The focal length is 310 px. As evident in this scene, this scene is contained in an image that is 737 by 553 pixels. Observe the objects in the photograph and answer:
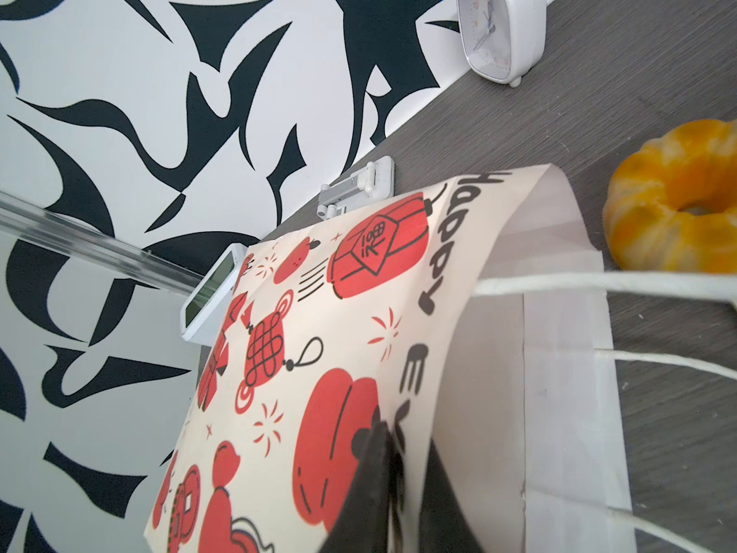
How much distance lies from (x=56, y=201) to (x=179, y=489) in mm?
459

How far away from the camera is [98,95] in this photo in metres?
0.38

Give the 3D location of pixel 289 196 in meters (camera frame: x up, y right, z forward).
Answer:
(0.125, -0.127, 0.517)

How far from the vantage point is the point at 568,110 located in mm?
264

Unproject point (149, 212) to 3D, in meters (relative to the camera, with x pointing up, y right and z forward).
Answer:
(0.094, -0.333, 0.503)

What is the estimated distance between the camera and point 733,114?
7.30 inches

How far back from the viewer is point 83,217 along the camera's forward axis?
19.46 inches

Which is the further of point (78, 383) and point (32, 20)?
point (78, 383)

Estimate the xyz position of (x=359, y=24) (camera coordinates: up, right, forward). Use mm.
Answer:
(277, -9, 354)

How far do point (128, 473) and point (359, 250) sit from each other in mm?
487

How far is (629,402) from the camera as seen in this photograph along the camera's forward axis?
0.567 ft

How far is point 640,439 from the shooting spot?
0.541ft

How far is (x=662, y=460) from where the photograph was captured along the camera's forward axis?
157 millimetres

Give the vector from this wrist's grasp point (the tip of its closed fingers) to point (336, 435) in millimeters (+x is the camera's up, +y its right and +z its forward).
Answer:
(-5, -19, 17)

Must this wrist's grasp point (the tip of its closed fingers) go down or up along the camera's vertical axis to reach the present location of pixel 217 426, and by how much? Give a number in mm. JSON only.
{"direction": "down", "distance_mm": 39}

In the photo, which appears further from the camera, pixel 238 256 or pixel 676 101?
pixel 238 256

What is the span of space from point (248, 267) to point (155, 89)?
0.952 ft

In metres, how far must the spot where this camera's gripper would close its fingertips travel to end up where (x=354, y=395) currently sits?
0.02

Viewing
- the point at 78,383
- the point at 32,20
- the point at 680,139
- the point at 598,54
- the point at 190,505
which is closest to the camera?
the point at 680,139

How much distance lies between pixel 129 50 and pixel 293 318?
14.59 inches

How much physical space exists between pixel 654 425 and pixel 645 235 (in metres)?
0.10

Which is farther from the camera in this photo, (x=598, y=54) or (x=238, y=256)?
(x=238, y=256)

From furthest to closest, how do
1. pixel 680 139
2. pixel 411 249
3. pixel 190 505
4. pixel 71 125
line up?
1. pixel 71 125
2. pixel 190 505
3. pixel 680 139
4. pixel 411 249

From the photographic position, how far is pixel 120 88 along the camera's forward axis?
37.6cm

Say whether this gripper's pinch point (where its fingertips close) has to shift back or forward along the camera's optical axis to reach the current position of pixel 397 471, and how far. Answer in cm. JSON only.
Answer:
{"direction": "back", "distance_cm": 1.9}

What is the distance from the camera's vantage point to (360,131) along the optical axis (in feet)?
1.48

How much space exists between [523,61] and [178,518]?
43.2cm
